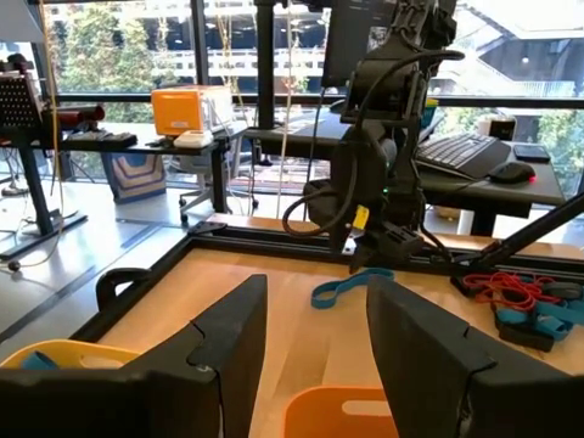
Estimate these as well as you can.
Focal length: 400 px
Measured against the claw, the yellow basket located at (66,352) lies left.
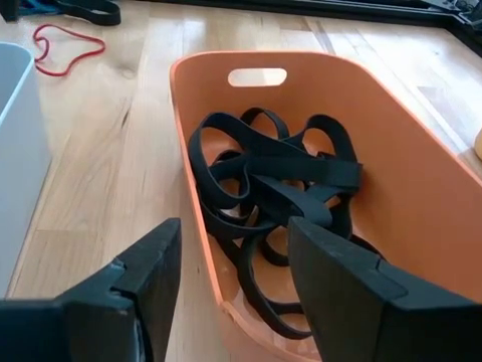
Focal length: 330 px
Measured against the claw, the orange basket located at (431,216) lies right.
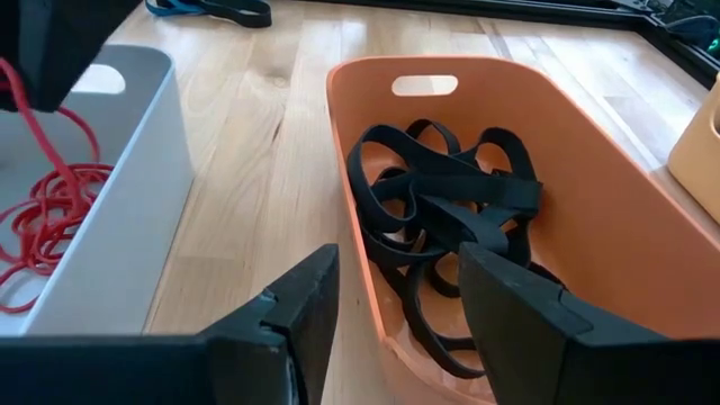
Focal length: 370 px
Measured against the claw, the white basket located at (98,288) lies left.
